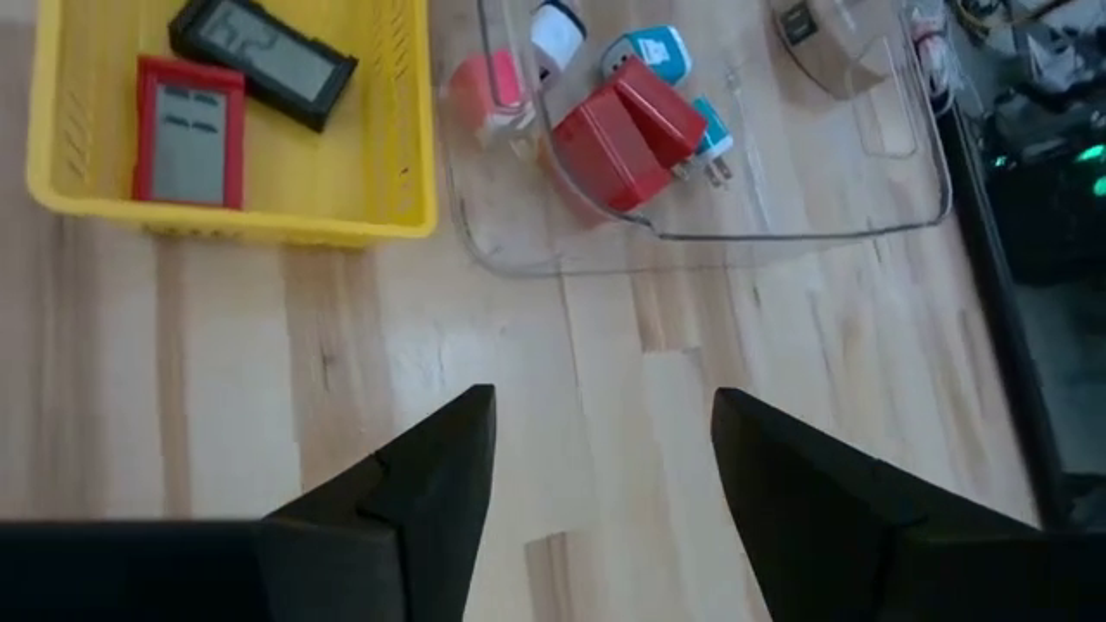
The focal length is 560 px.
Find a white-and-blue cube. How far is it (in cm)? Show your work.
Pixel: (654, 44)
Endpoints: (609, 49), (690, 57)
Size in pixels = sqrt((690 - 609)^2 + (57 - 49)^2) = 81 px
True size: about 4.8 cm
Depth = focal length * true size / size in pixels = 560 * 4.8 / 81 = 33.2 cm
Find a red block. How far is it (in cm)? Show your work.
Pixel: (669, 121)
Endpoints: (615, 74), (693, 152)
Size in pixels = sqrt((693 - 615)^2 + (152 - 74)^2) = 110 px
True size: about 5.7 cm
Depth = focal length * true size / size in pixels = 560 * 5.7 / 110 = 29.0 cm
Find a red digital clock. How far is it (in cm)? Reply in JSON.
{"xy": [190, 94], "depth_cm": 21.6}
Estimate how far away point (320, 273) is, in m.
0.239
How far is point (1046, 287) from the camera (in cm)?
265.6
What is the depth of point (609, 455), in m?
0.290
